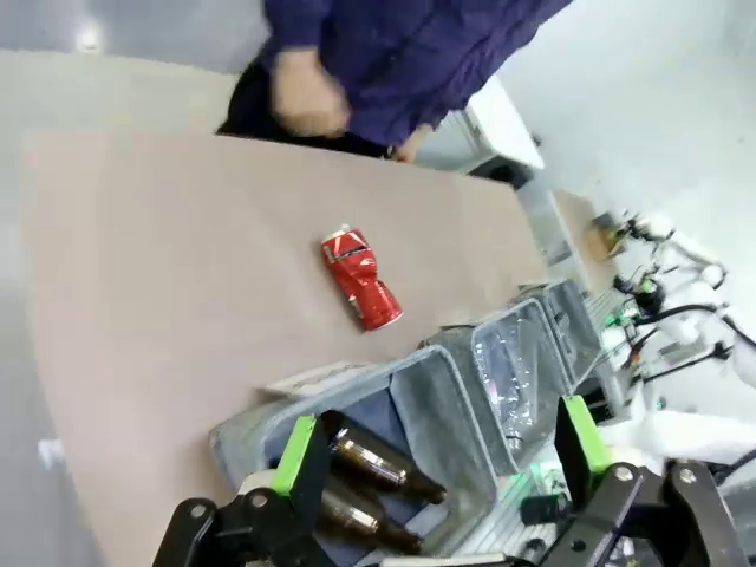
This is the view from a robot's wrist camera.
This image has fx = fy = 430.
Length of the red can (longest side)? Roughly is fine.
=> About 13 centimeters.
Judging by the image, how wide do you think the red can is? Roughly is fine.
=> About 5 centimeters.
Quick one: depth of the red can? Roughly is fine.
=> About 51 centimeters.
